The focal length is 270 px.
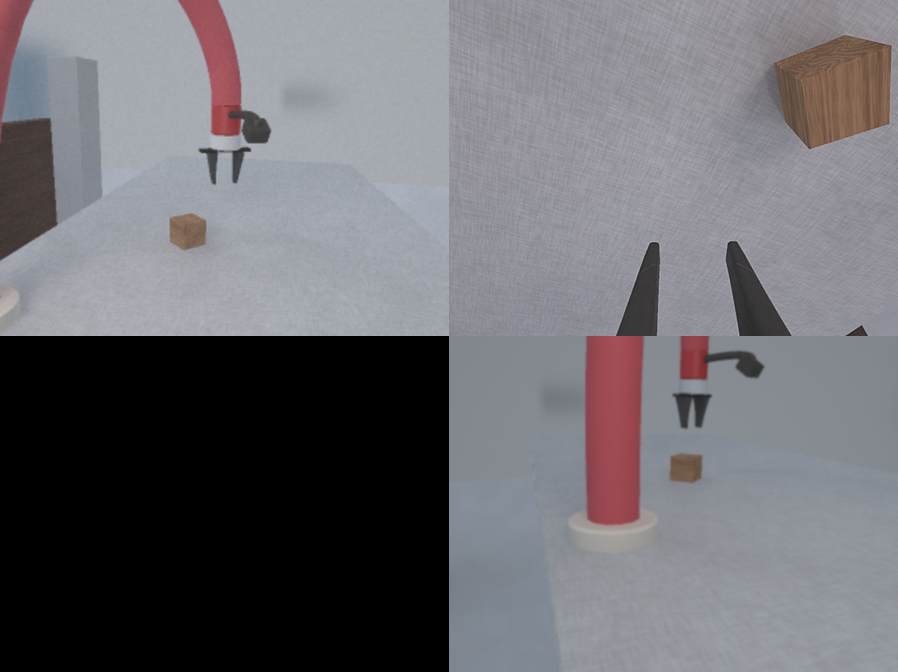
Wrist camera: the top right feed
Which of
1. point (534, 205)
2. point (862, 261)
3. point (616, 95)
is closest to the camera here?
point (616, 95)

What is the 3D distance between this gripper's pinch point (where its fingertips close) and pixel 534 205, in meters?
0.16

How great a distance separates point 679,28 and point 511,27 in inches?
3.91

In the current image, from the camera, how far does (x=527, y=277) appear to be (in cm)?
28.6

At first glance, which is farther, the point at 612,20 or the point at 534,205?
the point at 534,205

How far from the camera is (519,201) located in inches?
9.09

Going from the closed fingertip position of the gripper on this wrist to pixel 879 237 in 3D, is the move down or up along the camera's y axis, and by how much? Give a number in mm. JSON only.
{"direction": "down", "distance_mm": 21}

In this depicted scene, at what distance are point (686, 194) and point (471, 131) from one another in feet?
0.55

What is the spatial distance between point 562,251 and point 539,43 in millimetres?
188

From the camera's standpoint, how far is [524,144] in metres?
0.20

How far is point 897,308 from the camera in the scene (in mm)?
1874

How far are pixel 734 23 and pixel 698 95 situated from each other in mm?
46

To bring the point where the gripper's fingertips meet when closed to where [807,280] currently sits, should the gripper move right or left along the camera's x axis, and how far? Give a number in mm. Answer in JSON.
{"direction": "right", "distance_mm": 133}

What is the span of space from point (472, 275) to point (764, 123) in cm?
32.7

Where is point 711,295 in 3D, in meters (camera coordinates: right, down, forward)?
(0.042, 0.144, 0.304)

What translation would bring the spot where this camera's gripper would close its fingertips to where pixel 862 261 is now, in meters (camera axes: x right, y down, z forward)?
(0.178, 0.050, 0.128)

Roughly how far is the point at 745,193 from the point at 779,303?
174 mm

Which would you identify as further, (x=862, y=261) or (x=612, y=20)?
(x=862, y=261)

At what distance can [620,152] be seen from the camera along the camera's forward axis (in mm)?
205

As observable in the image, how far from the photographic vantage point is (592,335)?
0.35m

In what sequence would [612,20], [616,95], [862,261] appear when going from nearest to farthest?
[612,20], [616,95], [862,261]

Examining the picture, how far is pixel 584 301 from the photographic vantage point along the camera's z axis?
310 mm

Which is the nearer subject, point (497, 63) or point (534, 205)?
point (497, 63)

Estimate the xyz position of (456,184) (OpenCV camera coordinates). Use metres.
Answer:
(-0.178, 0.014, 0.222)

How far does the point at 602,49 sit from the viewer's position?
0.545 ft

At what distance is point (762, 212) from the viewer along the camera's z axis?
237 mm

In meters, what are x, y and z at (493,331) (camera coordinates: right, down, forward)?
(-0.231, 0.210, 0.347)
